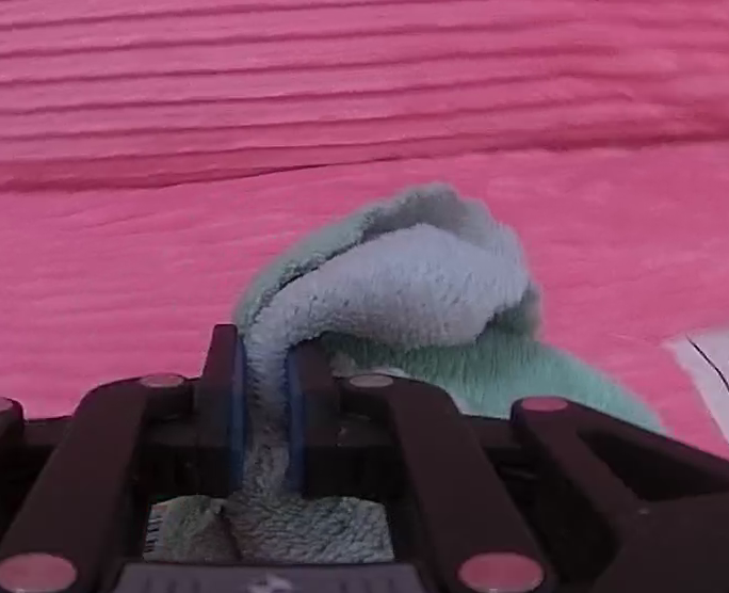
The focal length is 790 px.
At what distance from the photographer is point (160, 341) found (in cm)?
35.0

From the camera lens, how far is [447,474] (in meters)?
0.08

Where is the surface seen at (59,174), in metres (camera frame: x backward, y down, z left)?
(-0.500, -0.079, 0.204)

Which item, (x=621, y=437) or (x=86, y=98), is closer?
(x=621, y=437)

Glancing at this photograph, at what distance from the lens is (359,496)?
0.10 metres

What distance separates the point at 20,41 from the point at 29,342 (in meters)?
0.23

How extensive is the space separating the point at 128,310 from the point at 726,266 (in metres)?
0.30

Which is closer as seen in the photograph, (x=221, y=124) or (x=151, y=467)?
(x=151, y=467)

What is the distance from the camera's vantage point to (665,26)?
0.50 metres

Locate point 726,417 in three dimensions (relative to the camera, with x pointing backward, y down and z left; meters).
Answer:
(-0.286, 0.051, -0.141)

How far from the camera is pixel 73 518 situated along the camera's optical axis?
0.07 meters

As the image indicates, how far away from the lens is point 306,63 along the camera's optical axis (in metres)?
0.48

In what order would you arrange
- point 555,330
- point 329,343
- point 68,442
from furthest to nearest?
point 555,330, point 329,343, point 68,442

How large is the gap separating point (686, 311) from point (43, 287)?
32.2 centimetres

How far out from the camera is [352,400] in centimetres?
10.5

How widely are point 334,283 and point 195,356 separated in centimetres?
20.9

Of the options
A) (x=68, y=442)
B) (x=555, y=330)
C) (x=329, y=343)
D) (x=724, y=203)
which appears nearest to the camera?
(x=68, y=442)

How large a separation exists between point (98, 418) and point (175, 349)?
10.35 inches

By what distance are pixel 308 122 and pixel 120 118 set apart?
0.12 metres

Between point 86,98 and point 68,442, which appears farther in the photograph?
point 86,98

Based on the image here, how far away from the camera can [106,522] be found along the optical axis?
6.6 cm

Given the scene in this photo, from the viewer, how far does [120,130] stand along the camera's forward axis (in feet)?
1.60

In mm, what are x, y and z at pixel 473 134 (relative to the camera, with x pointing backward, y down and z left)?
(-516, -105, -73)
